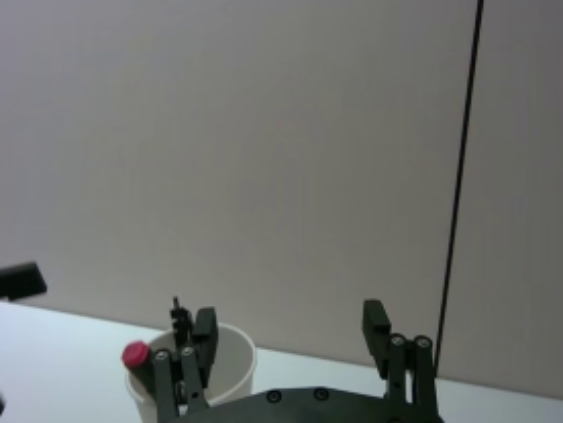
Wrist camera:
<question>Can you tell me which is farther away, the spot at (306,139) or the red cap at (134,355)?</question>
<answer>spot at (306,139)</answer>
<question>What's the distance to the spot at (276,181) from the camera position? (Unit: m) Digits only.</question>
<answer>0.359</answer>
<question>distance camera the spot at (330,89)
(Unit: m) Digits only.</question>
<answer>0.315</answer>
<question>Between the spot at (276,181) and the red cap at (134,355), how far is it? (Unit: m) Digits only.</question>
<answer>0.210</answer>
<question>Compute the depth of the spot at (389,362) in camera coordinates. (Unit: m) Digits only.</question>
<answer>0.136</answer>
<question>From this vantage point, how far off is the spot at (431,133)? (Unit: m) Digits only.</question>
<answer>0.300</answer>
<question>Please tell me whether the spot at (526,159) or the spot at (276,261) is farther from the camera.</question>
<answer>spot at (276,261)</answer>
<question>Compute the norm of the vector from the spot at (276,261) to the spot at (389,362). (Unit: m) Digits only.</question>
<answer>0.257</answer>
